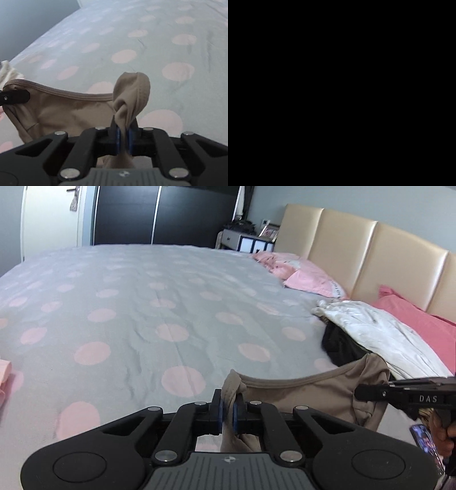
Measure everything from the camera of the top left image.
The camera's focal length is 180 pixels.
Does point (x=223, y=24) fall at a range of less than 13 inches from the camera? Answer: No.
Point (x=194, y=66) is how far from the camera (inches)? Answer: 14.8 inches.
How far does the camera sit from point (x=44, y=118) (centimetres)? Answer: 22.5 centimetres.
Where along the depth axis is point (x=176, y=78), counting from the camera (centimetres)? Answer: 36.6 centimetres.
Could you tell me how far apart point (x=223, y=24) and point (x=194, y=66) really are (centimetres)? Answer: 23.6 centimetres.
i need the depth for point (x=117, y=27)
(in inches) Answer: 29.4 inches.
